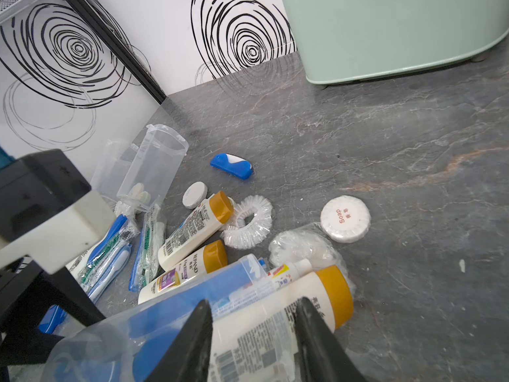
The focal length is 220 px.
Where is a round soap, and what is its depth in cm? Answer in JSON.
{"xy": [346, 218], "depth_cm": 21.2}
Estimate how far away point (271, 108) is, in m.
0.41
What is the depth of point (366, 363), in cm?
15.7
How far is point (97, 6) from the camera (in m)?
0.65
